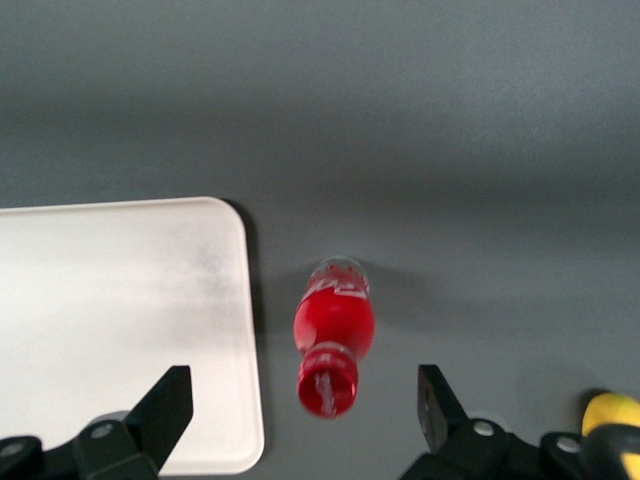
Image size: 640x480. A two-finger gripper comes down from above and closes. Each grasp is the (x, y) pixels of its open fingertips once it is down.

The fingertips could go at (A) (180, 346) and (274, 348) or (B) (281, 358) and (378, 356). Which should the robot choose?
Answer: B

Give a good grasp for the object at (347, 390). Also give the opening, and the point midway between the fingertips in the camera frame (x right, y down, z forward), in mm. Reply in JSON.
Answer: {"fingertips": [[282, 356], [377, 361]], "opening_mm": 50, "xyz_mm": [3, 62, 202]}

